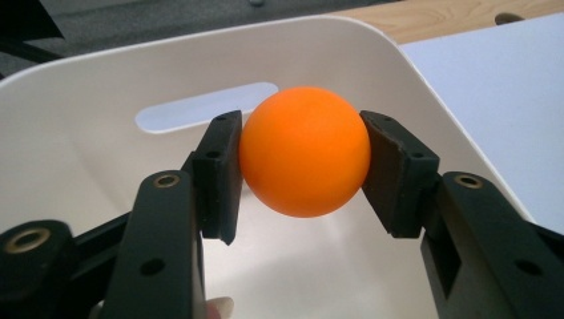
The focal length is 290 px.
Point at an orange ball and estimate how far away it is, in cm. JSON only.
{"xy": [303, 146], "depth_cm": 9.0}
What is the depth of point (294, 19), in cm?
14.1
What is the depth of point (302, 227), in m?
0.236
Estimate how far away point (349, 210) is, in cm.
23.2
